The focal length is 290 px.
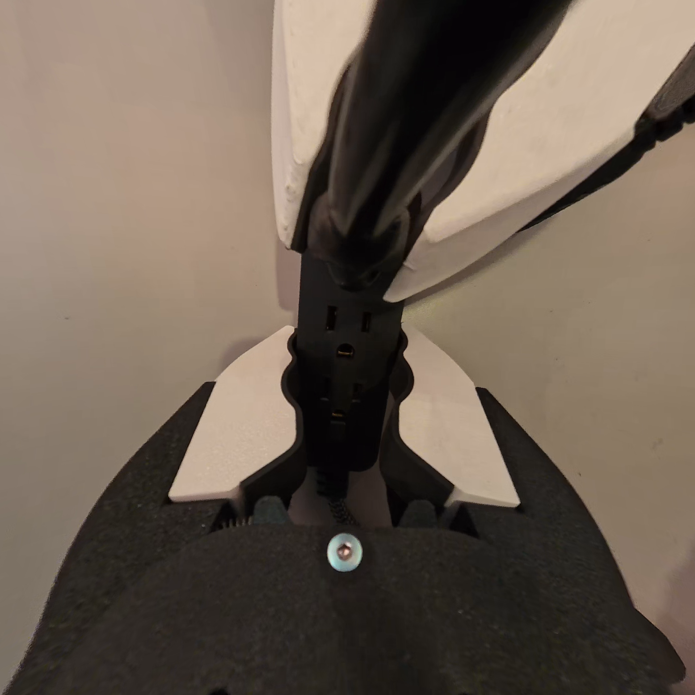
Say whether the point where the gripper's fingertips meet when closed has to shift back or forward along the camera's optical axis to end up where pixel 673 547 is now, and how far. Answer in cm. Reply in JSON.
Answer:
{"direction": "forward", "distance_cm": 1.8}

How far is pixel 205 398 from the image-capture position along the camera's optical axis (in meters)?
0.09

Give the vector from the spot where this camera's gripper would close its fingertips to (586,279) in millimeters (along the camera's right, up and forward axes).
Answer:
(124, 26, 6)

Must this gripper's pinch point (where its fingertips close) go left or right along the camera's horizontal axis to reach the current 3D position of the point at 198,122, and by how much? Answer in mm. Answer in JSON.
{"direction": "left", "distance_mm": 69}

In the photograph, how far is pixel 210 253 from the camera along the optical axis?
14.3cm

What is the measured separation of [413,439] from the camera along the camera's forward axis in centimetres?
7.4

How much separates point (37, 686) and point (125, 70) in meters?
0.21

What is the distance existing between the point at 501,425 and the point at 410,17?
0.266 feet

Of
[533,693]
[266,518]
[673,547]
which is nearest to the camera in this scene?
[533,693]

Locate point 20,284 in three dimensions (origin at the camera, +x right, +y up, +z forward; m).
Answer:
(-0.157, 0.030, 0.140)

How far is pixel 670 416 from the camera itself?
0.514ft

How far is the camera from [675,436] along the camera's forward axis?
157 millimetres

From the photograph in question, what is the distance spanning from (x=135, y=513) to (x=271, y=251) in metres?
0.12

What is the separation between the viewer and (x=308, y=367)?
0.401ft

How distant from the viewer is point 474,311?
0.490ft

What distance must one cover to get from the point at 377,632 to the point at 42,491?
194 mm

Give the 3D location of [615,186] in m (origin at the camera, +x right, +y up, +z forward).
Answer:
(0.135, 0.081, 0.147)

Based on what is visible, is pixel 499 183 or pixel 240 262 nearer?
pixel 499 183

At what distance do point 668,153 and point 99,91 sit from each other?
0.28 m

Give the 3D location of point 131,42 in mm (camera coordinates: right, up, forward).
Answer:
(-99, 140, 134)

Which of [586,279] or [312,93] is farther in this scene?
[586,279]

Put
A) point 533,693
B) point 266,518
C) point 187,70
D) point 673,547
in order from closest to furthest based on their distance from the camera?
point 533,693 → point 266,518 → point 187,70 → point 673,547

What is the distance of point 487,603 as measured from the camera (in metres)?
0.04

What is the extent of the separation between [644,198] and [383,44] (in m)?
0.19

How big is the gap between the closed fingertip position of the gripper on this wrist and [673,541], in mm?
216

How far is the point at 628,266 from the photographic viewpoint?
0.492 ft

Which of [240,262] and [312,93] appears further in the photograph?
[240,262]
